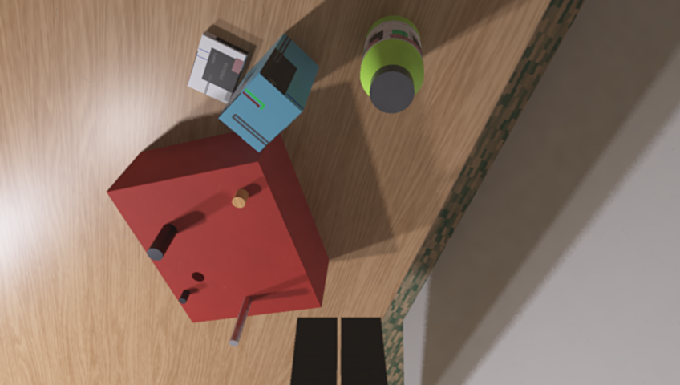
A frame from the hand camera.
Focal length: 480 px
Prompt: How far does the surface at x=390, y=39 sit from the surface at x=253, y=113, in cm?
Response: 11 cm.

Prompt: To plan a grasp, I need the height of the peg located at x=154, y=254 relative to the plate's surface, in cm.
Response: 4 cm.

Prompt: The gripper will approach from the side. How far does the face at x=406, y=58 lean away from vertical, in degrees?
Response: 26°.

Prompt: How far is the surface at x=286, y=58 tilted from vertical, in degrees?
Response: 0°.

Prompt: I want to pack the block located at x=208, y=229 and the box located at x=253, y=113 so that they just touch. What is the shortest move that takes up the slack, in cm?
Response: 2 cm.

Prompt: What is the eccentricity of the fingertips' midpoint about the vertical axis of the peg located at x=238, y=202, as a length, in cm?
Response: 18 cm.

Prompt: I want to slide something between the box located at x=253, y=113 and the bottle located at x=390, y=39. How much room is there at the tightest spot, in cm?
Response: 4 cm.

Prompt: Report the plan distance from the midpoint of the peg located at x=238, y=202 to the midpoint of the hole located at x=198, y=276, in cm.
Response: 12 cm.

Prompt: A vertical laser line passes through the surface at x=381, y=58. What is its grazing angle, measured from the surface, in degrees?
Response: 26°.

